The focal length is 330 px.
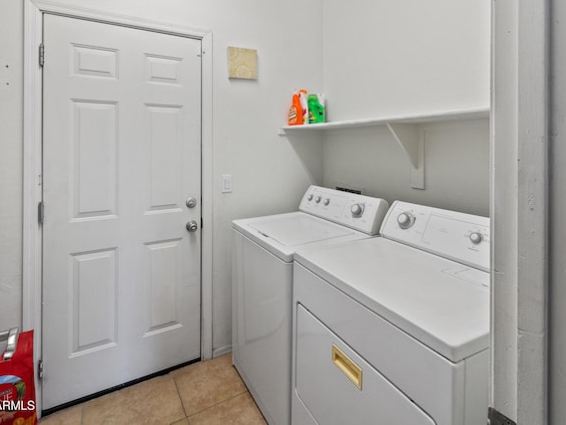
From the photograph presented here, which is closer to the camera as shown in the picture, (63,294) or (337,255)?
(337,255)

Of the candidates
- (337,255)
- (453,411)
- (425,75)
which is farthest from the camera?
(425,75)

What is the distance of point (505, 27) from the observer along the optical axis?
0.41m

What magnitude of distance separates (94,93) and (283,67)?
1.20m

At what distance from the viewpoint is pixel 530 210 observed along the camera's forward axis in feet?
1.26

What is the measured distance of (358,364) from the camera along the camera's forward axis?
3.35 ft

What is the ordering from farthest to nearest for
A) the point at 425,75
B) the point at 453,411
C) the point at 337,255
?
1. the point at 425,75
2. the point at 337,255
3. the point at 453,411

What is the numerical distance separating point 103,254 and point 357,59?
6.38 ft

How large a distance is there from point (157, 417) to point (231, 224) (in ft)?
3.76

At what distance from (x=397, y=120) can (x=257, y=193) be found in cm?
104

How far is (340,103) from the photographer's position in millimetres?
2275

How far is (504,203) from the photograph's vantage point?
420mm

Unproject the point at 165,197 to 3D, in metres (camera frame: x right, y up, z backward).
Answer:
(-0.71, 0.09, -1.98)

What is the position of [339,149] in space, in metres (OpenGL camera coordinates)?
(0.40, 0.45, -2.34)

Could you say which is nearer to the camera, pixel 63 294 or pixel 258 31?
pixel 63 294

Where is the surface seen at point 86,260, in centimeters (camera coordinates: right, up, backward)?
(-109, -26, -180)

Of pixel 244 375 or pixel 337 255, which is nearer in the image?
pixel 337 255

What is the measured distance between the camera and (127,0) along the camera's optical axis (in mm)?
1796

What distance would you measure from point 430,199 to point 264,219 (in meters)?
0.96

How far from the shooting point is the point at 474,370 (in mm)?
775

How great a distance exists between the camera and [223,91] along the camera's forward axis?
82.1 inches

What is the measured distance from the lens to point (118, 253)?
188cm

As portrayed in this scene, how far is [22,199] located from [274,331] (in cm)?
140
